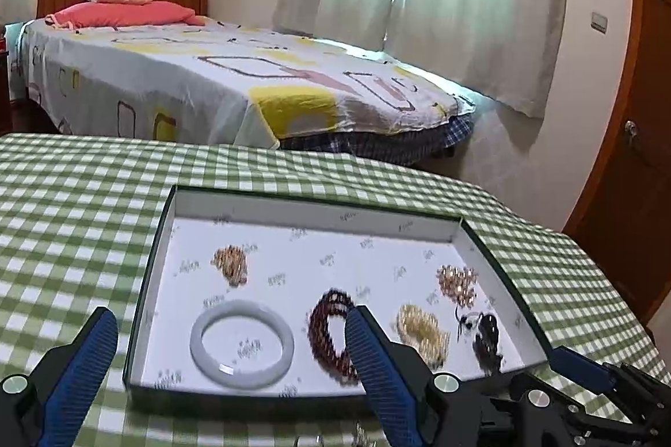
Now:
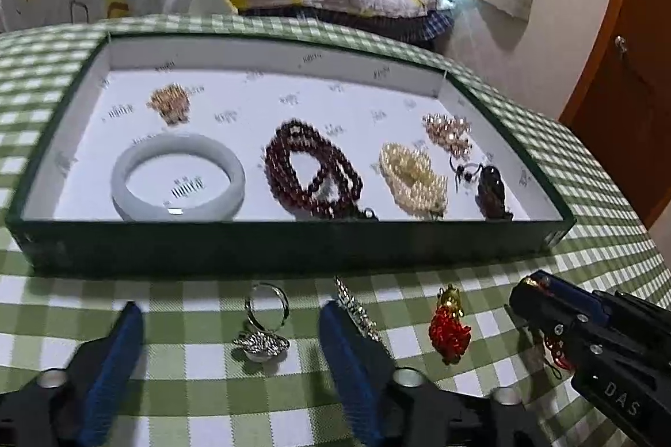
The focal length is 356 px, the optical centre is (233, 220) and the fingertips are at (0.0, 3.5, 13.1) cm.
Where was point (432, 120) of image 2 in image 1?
[445, 273]
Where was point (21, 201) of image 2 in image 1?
[130, 362]
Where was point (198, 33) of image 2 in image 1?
[252, 191]
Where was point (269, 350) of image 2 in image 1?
out of view
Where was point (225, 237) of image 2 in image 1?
[281, 402]
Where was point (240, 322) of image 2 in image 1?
out of view
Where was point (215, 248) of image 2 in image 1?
[273, 407]
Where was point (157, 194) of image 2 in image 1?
[226, 353]
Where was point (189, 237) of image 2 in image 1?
[256, 401]
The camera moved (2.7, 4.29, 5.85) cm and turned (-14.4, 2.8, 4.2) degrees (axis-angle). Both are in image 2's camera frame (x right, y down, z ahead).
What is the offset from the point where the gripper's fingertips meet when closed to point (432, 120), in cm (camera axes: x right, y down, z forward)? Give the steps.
Same point in image 1: (445, 273)
Lens distortion: too large to triangulate
Depth by eye ≈ 25.6 cm
Right of the camera ≈ 16.7 cm
Down from the camera ≈ -8.4 cm
Offset = (right, down, depth) − fingertips = (16.7, -8.4, 25.6) − (0.0, 3.5, 13.1) = (16.7, -11.9, 12.5) cm
Between the fingers? no
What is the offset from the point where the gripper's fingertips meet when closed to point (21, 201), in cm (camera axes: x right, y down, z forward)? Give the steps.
Same point in image 1: (130, 362)
Lens distortion: too large to triangulate
Depth by eye ≈ 12.6 cm
Right of the camera ≈ -8.6 cm
Down from the camera ≈ -0.8 cm
Offset = (right, down, depth) − fingertips = (-8.6, -0.8, 12.6) − (0.0, 3.5, 13.1) = (-8.6, -4.3, -0.5) cm
Between the fingers? no
